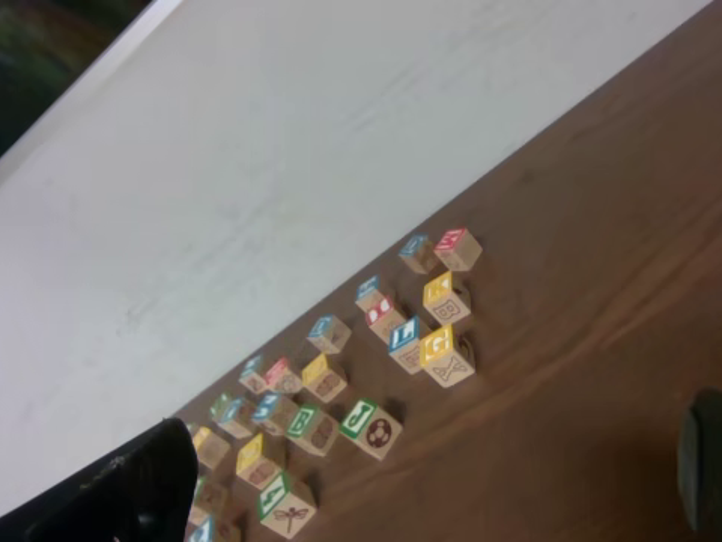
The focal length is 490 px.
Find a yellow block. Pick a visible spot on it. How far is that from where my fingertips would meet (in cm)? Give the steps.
Where the fingertips would meet: at (423, 448), depth ~ 9.5 cm
Yellow block: at (436, 345), depth ~ 36.2 cm
Ahead = object depth - fingertip depth = 36.2 - 9.5 = 26.7 cm
Right of the fingertips ~ 1.0 cm
Down from the fingertips ~ 2.2 cm
Distance = sqrt(ahead**2 + right**2 + down**2) = sqrt(26.7**2 + 1.0**2 + 2.2**2) = 26.8 cm
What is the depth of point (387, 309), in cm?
45.3
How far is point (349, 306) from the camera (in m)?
0.583
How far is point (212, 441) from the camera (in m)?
0.519
